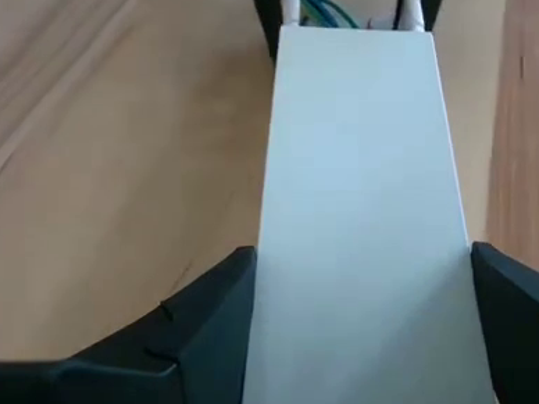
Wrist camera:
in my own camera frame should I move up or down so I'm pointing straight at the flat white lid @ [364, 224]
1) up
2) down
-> 1
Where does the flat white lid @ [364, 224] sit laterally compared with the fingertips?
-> 4 mm left
